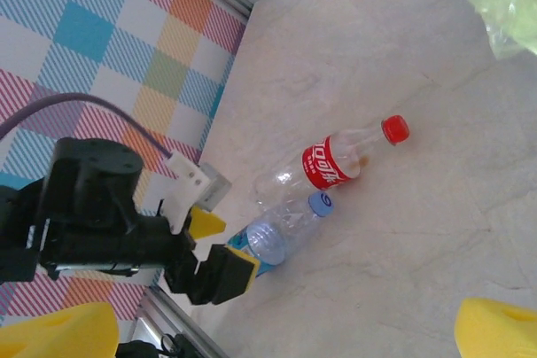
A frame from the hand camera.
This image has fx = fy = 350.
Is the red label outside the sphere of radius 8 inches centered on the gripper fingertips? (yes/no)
Yes.

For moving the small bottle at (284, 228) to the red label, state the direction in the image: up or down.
up

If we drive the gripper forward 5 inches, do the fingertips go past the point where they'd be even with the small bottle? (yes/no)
No.

